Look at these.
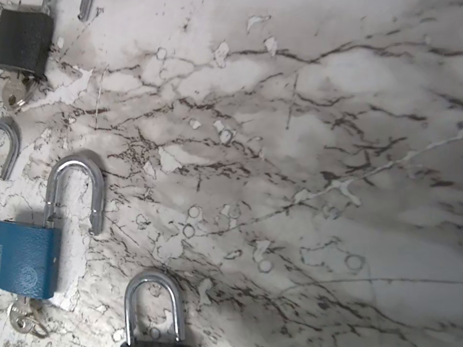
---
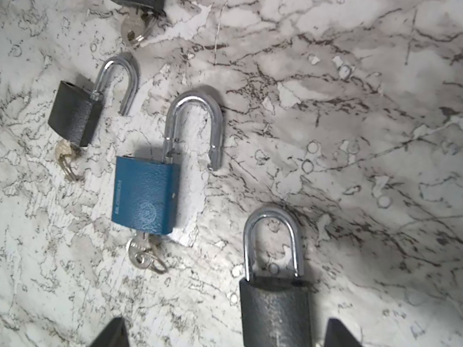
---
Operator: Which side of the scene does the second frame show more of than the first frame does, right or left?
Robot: left
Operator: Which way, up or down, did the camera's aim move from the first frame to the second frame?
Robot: down
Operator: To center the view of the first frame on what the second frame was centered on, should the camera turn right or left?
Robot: left
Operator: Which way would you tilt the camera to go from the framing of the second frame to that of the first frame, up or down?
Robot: up
